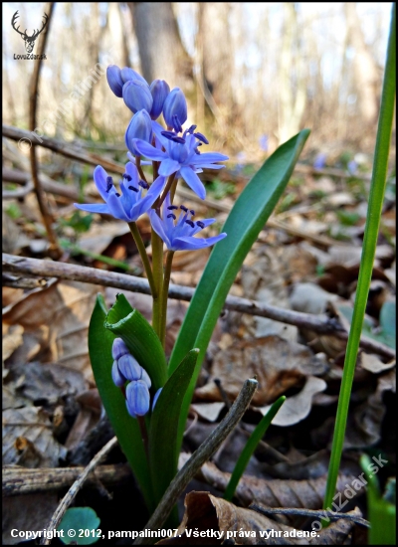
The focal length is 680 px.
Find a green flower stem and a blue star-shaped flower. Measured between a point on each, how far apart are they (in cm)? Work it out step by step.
Green flower stem: pixel (157, 280), depth ≈ 15.6 cm
Blue star-shaped flower: pixel (180, 155), depth ≈ 14.6 cm
Difference across the image ≈ 2.8 cm
Depth difference = 15.6 - 14.6 = 1.0 cm
Total distance = sqrt(difference across the image^2 + depth difference^2) = sqrt(2.8^2 + 1.0^2) = 3.0 cm
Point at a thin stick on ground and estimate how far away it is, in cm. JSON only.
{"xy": [184, 294], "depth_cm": 20.9}
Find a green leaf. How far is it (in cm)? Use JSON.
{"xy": [232, 255], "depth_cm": 16.4}
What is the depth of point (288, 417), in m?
0.203
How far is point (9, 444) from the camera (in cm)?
18.9
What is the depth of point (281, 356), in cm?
23.0
